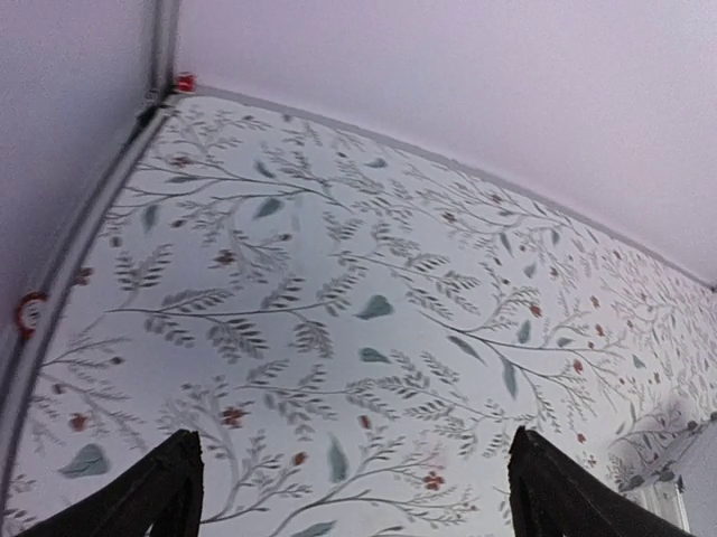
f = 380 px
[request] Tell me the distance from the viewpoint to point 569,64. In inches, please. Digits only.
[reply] 13.3
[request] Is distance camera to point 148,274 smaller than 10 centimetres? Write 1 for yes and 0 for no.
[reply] 0
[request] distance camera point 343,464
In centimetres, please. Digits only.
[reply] 21.5
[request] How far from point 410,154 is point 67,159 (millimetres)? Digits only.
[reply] 350
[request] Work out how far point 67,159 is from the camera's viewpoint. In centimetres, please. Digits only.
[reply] 25.7
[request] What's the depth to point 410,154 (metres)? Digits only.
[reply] 0.415
